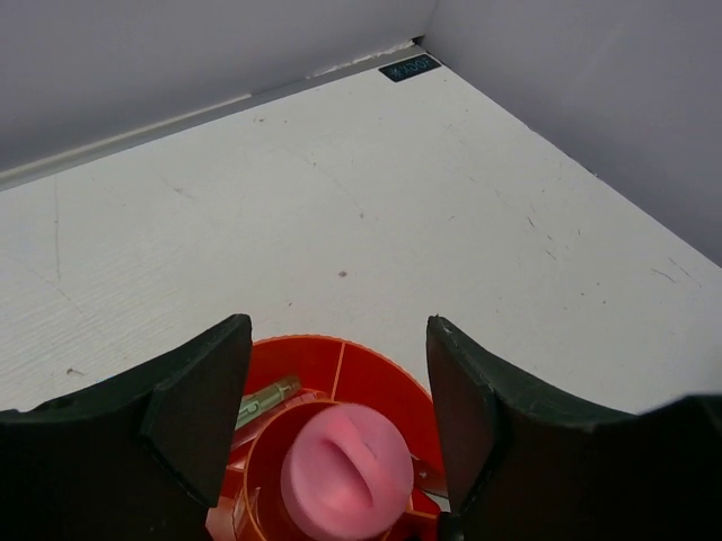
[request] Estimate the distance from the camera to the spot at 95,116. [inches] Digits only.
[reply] 15.7
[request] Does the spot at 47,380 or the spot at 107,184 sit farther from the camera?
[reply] spot at 107,184
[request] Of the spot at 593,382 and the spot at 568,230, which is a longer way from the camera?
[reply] spot at 568,230
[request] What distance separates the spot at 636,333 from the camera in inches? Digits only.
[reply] 16.7
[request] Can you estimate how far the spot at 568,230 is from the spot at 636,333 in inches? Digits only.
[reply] 5.1
